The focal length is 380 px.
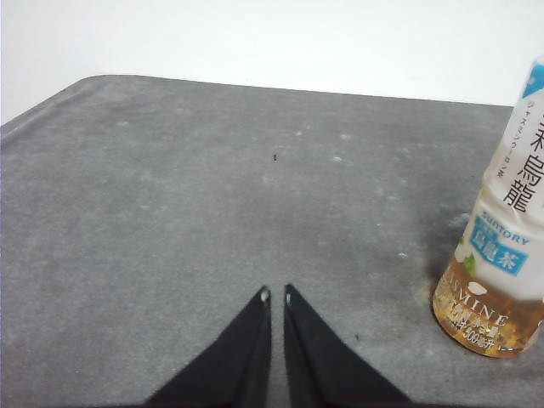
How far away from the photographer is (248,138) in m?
0.501

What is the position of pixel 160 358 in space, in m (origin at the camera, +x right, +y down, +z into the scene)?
(-0.071, 0.092, 0.232)

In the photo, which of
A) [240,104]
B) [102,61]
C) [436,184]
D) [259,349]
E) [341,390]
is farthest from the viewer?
[102,61]

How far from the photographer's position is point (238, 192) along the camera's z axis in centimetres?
39.2

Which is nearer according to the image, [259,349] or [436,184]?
[259,349]

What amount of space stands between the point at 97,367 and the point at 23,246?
140 millimetres

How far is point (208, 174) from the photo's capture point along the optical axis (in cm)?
41.8

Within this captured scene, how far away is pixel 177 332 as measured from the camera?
0.247m

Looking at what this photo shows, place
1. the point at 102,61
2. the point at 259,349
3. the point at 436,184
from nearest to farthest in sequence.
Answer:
the point at 259,349
the point at 436,184
the point at 102,61

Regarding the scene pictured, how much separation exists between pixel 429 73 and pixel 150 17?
18.76 inches

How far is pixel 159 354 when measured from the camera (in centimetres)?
23.3

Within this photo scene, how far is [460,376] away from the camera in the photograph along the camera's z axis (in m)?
0.234

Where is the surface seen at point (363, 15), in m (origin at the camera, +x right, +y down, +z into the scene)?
(0.135, -0.301, 0.618)

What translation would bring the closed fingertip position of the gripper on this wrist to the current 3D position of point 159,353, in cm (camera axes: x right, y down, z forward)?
(-7.3, 6.0, 11.1)

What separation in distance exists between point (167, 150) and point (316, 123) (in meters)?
0.219

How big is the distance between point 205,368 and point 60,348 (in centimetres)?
20.2

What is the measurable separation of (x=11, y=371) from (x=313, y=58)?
1.957 ft

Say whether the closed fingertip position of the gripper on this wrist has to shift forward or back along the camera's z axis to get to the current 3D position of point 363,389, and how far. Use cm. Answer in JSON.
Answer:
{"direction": "back", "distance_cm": 5.4}

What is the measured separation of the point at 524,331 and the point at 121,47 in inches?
26.97

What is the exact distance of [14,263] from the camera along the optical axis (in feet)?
0.948

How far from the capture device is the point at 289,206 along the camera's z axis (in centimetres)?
37.7

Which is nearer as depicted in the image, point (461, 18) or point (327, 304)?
point (327, 304)

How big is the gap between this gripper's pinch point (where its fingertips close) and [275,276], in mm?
173

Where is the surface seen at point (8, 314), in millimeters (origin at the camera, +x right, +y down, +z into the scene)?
(-175, 71, 251)

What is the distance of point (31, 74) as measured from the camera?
688 millimetres

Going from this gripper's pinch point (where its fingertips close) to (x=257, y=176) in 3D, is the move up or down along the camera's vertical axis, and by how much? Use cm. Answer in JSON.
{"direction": "up", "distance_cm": 6.1}

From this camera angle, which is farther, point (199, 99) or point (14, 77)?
point (14, 77)
